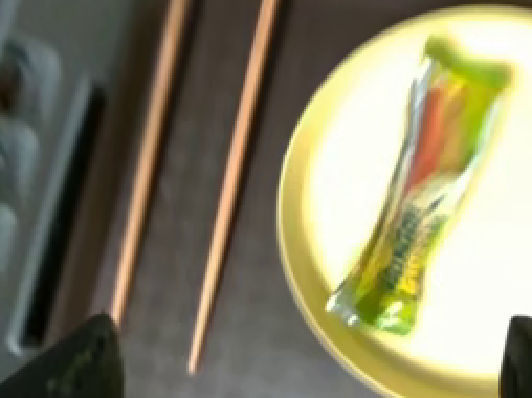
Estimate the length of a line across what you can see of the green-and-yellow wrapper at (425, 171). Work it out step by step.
Real size ≈ 13.7 cm
Opposite edges: (365, 327), (469, 60)
Size in the image = sqrt((469 - 365)^2 + (327 - 60)^2) = 287 px
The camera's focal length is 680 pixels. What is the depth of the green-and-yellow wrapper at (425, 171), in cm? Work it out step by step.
Depth = focal length * real size / size in the image = 680 * 13.7 / 287 = 32.5 cm
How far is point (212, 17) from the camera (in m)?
0.379
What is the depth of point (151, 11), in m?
0.384
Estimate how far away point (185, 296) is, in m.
0.357
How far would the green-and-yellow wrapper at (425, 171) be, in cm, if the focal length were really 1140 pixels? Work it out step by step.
Depth = focal length * real size / size in the image = 1140 * 13.7 / 287 = 54.4 cm
